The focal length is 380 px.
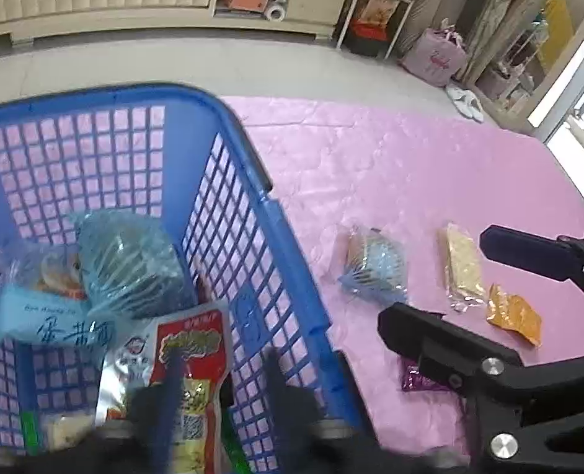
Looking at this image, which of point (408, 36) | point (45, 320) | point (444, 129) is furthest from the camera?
point (408, 36)

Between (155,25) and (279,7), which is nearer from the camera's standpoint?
(155,25)

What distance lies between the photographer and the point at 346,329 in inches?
11.55

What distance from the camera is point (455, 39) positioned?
1623mm

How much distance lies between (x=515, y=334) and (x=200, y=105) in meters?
0.375

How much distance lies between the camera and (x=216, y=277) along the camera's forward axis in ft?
0.739

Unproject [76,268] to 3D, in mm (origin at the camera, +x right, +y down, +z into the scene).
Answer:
(-134, 19, 210)

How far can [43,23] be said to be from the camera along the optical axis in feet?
3.432

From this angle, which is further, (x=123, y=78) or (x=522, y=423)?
(x=123, y=78)

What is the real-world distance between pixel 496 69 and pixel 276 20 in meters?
1.443

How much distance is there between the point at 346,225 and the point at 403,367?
0.141 m

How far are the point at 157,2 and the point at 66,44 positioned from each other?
0.392 metres

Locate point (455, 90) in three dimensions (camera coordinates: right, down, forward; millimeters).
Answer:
(895, -765, 1781)

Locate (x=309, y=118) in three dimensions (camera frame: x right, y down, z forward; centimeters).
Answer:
(2.5, -14.3, 44.6)

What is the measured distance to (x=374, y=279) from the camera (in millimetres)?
307

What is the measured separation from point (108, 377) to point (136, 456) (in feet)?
0.461

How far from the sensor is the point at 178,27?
1396 mm

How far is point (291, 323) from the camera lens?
158 millimetres

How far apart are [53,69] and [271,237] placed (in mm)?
1325

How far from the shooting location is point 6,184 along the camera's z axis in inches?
7.47

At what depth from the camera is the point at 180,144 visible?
0.226m

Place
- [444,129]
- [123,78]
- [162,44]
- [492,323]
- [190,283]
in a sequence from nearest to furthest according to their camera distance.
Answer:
[190,283] → [492,323] → [444,129] → [123,78] → [162,44]

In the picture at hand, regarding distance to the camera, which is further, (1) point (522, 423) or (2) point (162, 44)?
(2) point (162, 44)
